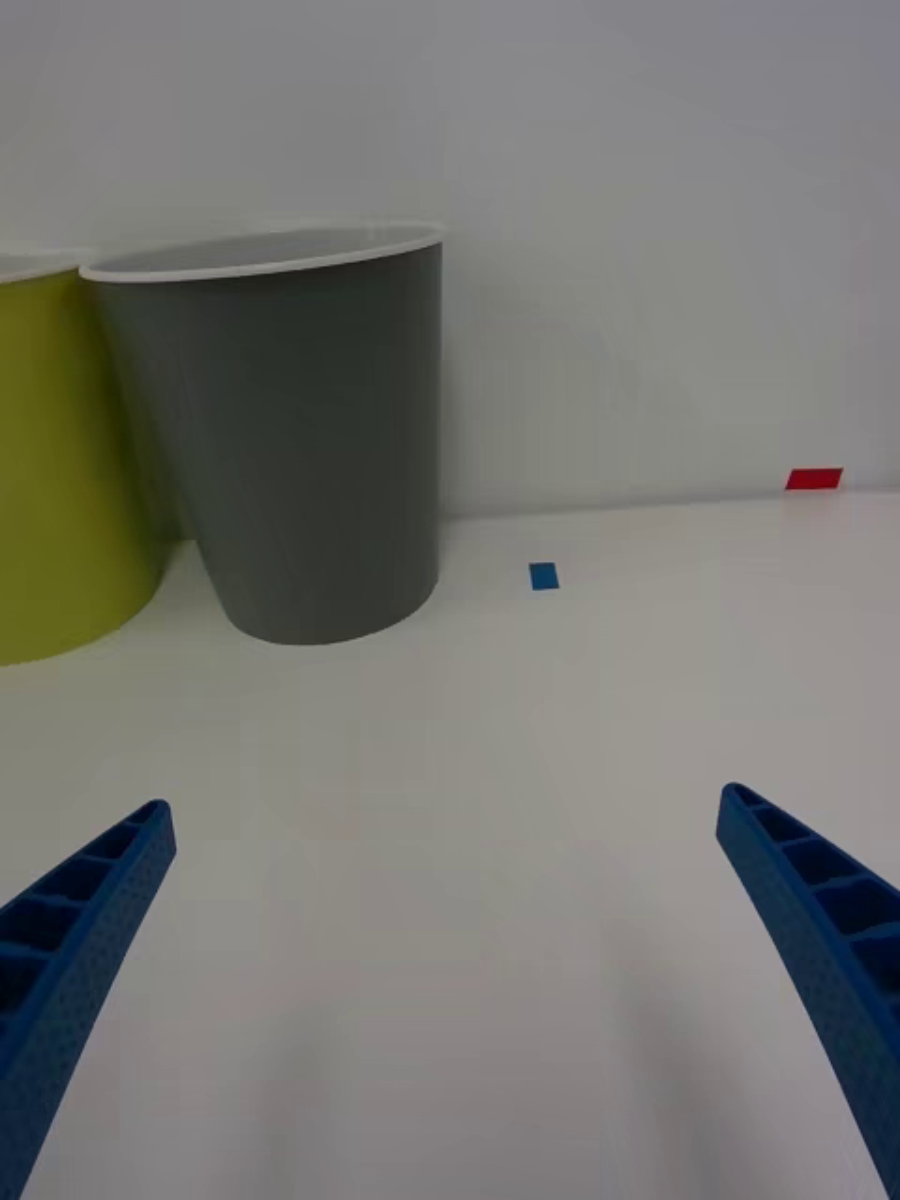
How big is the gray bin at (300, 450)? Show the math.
Actual size ≈ 28.8 cm
Edges: (259, 228), (280, 642)
Size in pixels = √((280 − 259)² + (642 − 228)²) = 415 px
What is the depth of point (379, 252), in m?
0.360
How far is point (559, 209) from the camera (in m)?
0.506
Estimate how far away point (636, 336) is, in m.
0.553
